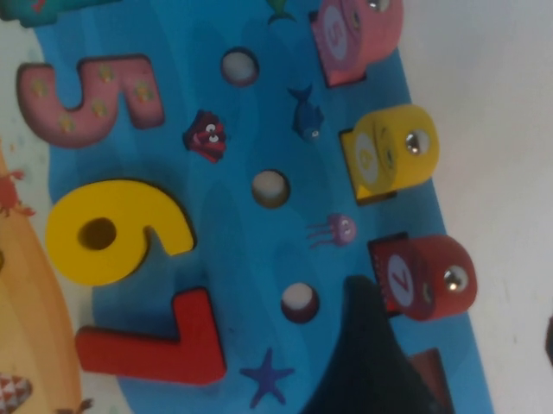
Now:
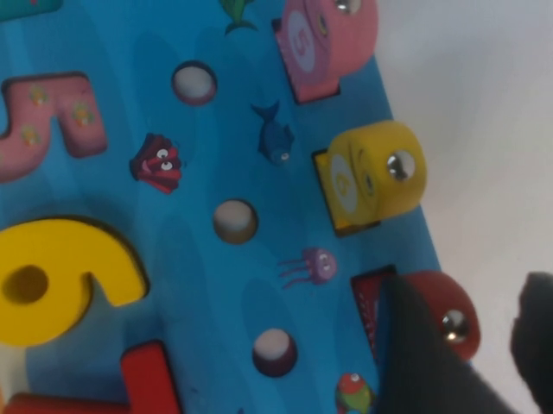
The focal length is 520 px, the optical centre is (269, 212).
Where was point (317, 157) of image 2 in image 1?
[343, 135]
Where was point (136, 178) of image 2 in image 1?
[188, 149]
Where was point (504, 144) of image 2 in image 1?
[509, 131]
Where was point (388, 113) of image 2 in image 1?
[407, 97]
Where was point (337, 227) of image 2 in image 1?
[358, 197]
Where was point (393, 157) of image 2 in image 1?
[411, 135]
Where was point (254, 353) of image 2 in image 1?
[282, 302]
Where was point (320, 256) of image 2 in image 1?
[343, 222]
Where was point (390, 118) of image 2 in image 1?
[408, 102]
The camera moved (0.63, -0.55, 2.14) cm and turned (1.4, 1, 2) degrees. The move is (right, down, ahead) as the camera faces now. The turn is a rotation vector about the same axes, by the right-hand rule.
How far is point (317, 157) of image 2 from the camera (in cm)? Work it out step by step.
Same point in image 1: (343, 135)
Lens distortion: small
Corrected for the turn = (343, 135) rotated by (-1.4, -1, -2) degrees = (331, 146)
Parallax in x = 331 - 317 = 14 px
Pixels from centre = 331 - 269 = 62 px
Depth = (focal length · move right - pixels from centre · move ahead) / parallax = (520 · 0.63 - 62 · 2.14) / 14 = (327.6 - 132.68) / 14 = 194.92 / 14 = 13.9 cm
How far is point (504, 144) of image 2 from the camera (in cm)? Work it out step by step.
Same point in image 1: (509, 131)
Lens distortion: small
Corrected for the turn = (509, 131) rotated by (-1.4, -1, -2) degrees = (495, 136)
Parallax in x = 495 - 504 = -9 px, too small to triangulate
Depth ≈ 17.1 cm
